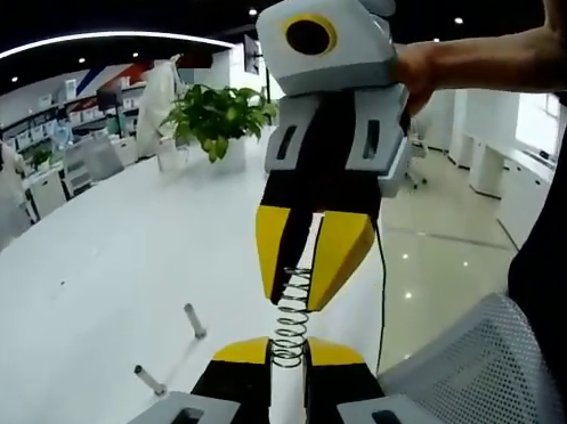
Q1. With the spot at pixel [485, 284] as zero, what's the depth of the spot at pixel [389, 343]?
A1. -0.22 m.

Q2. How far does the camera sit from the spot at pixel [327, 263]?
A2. 0.10 m.

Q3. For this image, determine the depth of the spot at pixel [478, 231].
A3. 1.83 m.

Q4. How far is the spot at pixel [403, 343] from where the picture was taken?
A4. 1.01 m.

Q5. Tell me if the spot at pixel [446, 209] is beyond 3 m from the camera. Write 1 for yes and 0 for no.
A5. 0

